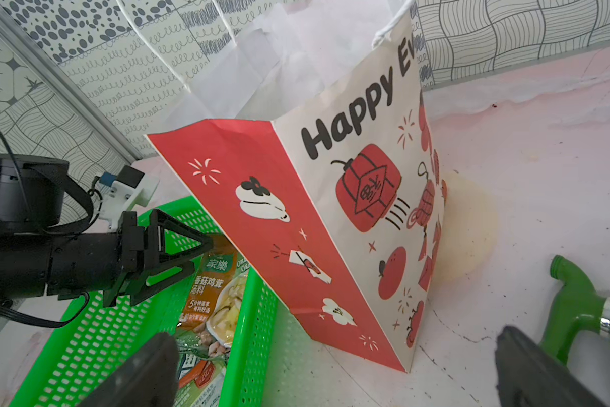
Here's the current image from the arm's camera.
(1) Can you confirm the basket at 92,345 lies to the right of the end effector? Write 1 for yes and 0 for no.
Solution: 0
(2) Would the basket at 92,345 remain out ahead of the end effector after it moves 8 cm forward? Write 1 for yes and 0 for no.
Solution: 1
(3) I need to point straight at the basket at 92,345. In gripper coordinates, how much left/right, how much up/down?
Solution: 27.6 cm left, 26.8 cm down
